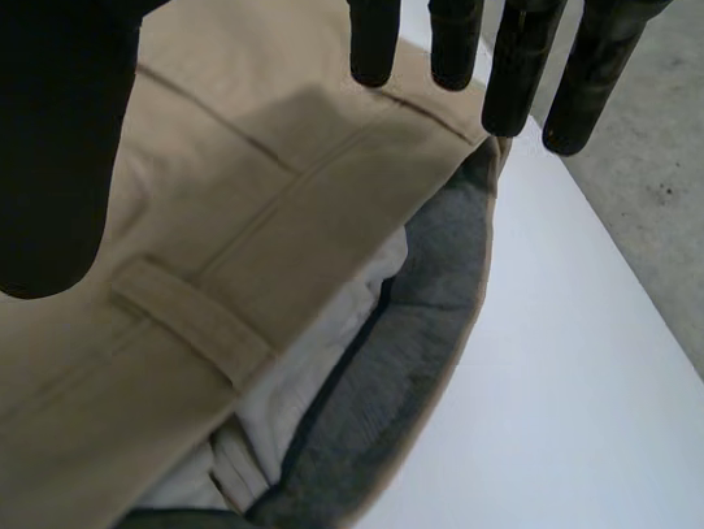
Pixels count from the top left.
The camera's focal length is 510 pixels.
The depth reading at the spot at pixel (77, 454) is 12.9 centimeters.
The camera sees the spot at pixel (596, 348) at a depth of 41.6 centimeters.
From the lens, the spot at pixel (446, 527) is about 22.6 centimeters away.
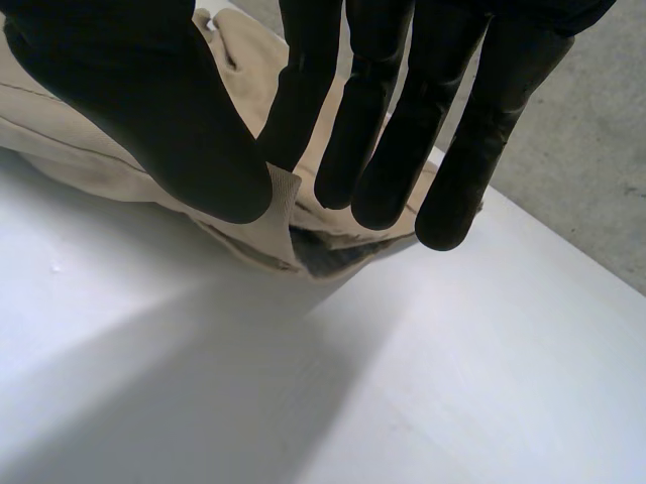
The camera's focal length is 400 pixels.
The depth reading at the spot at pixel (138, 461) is 12.7 centimeters.
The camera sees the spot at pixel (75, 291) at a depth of 15.8 centimeters.
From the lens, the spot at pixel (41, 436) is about 12.1 centimeters away.
